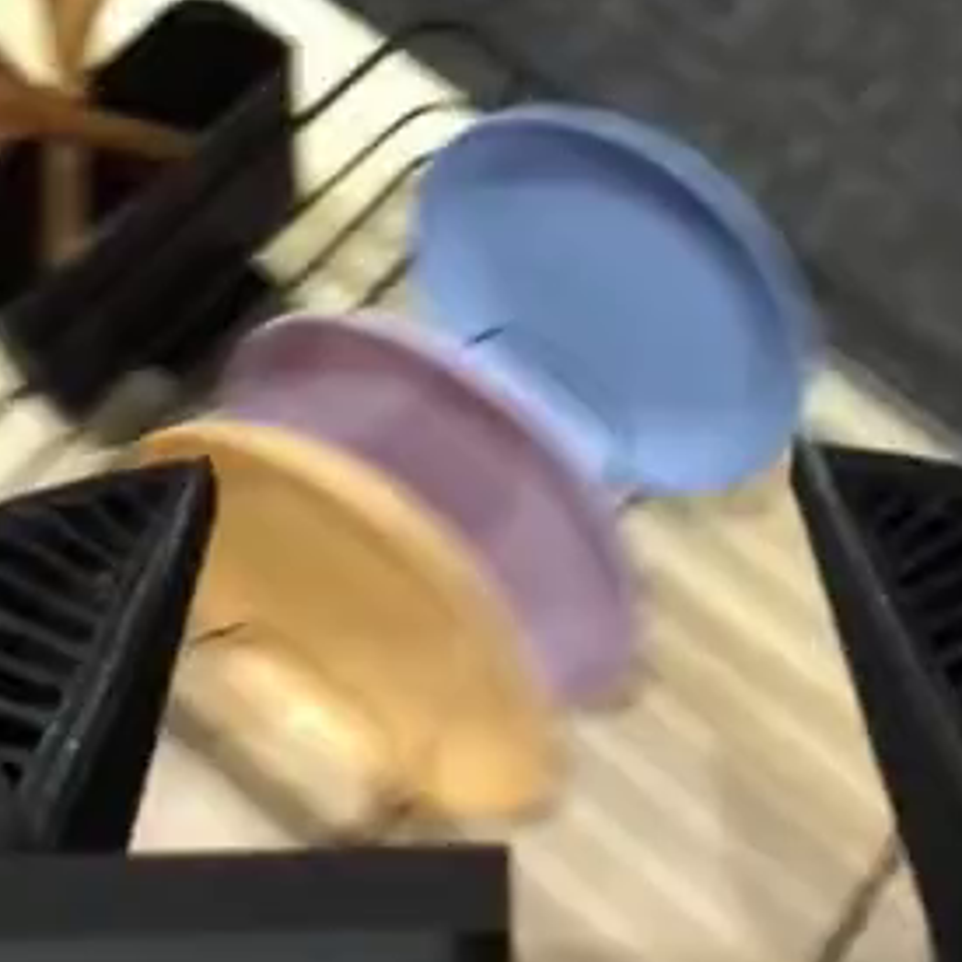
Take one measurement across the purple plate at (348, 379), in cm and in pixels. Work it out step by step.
Physical size ~ 15.9 cm
Edges: (274, 322), (634, 628)
Size in the image = sqrt((634 - 274)**2 + (628 - 322)**2) = 472 px
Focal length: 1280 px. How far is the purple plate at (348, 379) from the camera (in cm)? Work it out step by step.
Distance = focal length * physical size / size in the image = 1280 * 15.9 / 472 = 43.1 cm
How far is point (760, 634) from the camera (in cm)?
54.8
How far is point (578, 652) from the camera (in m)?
0.445
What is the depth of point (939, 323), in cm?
167.7
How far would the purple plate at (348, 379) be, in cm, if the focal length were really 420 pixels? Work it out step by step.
Distance = focal length * physical size / size in the image = 420 * 15.9 / 472 = 14.1 cm
